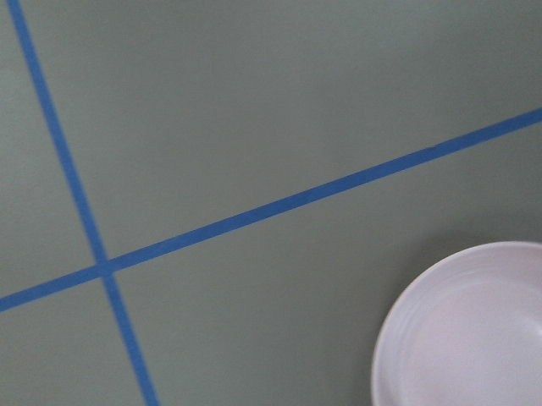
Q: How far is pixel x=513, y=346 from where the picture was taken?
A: About 28.6 cm.
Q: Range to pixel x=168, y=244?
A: About 30.5 cm.
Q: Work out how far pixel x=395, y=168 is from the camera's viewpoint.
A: About 30.3 cm.
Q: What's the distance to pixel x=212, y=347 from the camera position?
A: About 29.9 cm.
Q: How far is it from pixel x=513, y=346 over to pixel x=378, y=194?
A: About 14.7 cm.
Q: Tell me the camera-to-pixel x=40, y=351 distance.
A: About 30.3 cm.
